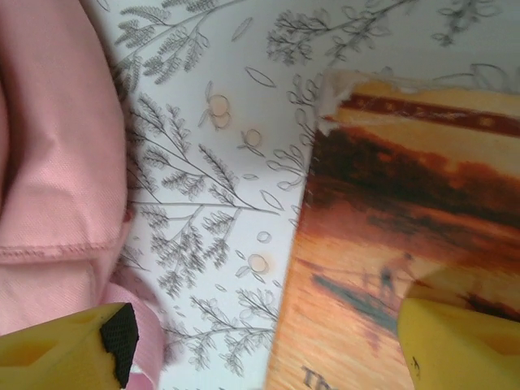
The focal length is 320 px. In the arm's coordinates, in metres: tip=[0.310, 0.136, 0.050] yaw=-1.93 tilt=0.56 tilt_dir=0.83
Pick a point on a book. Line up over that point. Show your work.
Book: at (390, 236)
Spot straight below the gripper: (295, 284)
Offset right in the picture ≈ 0.030 m
Offset up in the picture ≈ 0.023 m
Picture right, in the arm's axes = (cos(yaw), sin(yaw)) = (cos(-1.93), sin(-1.93)) = (-0.352, -0.936)
Picture up, in the arm's axes = (-sin(yaw), cos(yaw)) = (0.936, -0.352)
Move = offset right · picture right + offset up · picture up = 0.030 · (-0.352, -0.936) + 0.023 · (0.936, -0.352) = (0.011, -0.036) m
Target = tip + move = (0.310, 0.136) + (0.011, -0.036) = (0.321, 0.100) m
Length of the move = √(0.011² + (-0.036)²) = 0.038 m
Lined up to begin with (within 0.02 m)? 0.038 ≥ 0.02, so no
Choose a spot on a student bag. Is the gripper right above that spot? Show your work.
Student bag: at (49, 146)
Spot straight below the gripper: (295, 284)
Offset right in the picture ≈ -0.103 m
Offset up in the picture ≈ 0.046 m
Picture right, in the arm's axes = (cos(yaw), sin(yaw)) = (cos(-1.93), sin(-1.93)) = (-0.352, -0.936)
Picture up, in the arm's axes = (-sin(yaw), cos(yaw)) = (0.936, -0.352)
Move = offset right · picture right + offset up · picture up = -0.103 · (-0.352, -0.936) + 0.046 · (0.936, -0.352) = (0.079, 0.080) m
Target = tip + move = (0.310, 0.136) + (0.079, 0.080) = (0.389, 0.216) m
Length of the move = √(0.079² + 0.080²) = 0.112 m
Lined up (within 0.02 m)? 0.112 ≥ 0.02, so no
